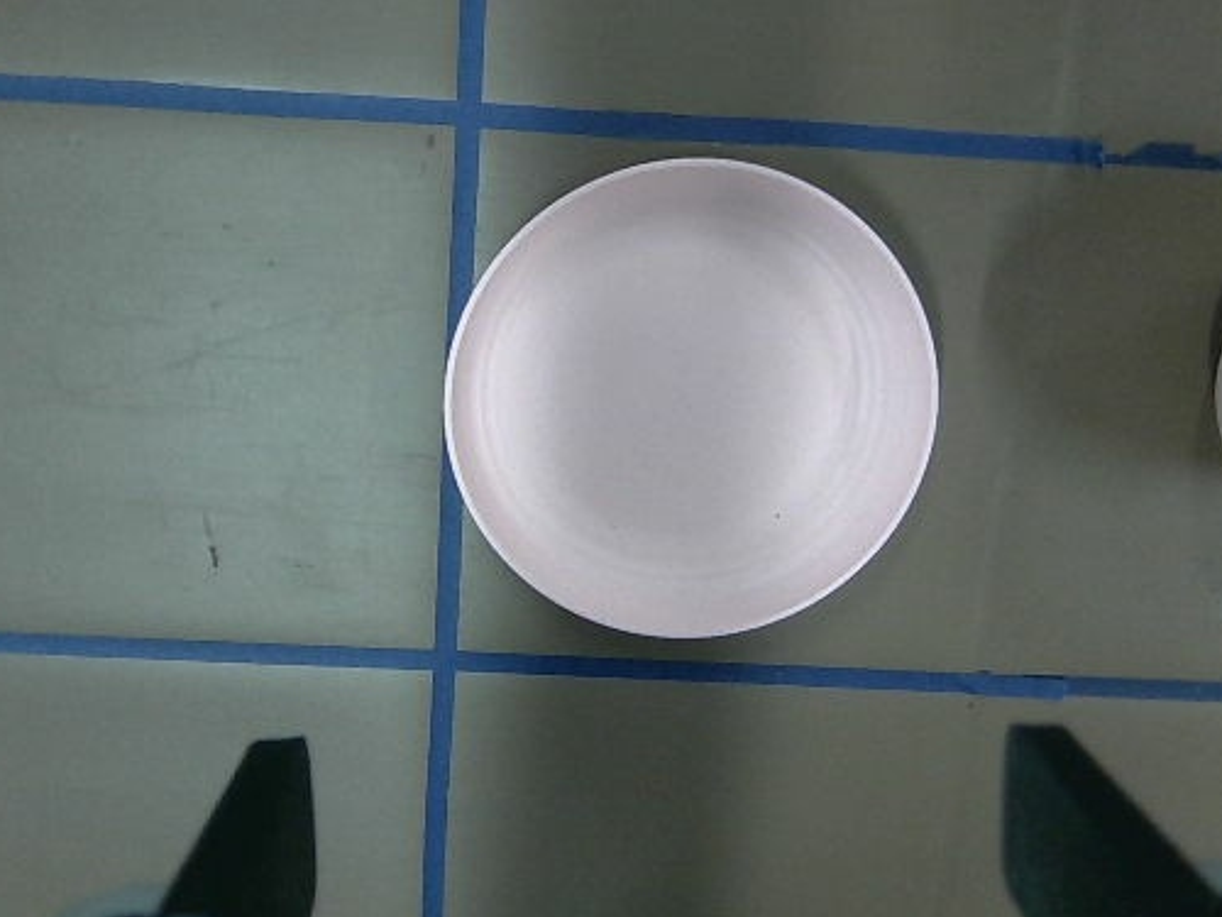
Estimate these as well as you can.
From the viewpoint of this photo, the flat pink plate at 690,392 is 47.6 centimetres away.
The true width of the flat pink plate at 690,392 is 19.9 centimetres.
